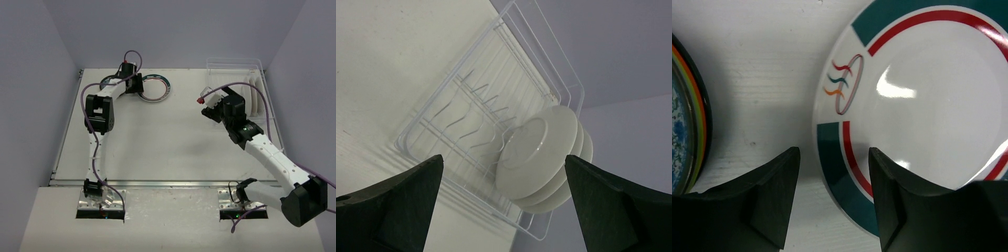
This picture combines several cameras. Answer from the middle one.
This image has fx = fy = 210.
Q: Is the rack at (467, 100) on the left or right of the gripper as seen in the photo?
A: Left.
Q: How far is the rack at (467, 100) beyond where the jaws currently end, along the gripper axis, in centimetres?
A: About 23.9 cm.
